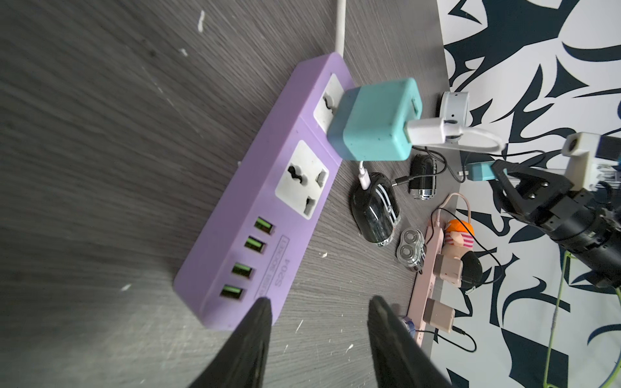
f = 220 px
How far are the gripper fingertips from the teal adapter at pixel x=376, y=109, in centimeters? My estimate: 9.9 cm.
In the image from the wrist camera, what shift lines the gripper up on the purple plastic power strip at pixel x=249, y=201, in centimeters? Go 3.2 cm to the left and 3.6 cm up.
If the hand keeps moving straight where it points, how far until the fingertips are level with the purple plastic power strip, in centimeters? Around 2.7 cm forward.
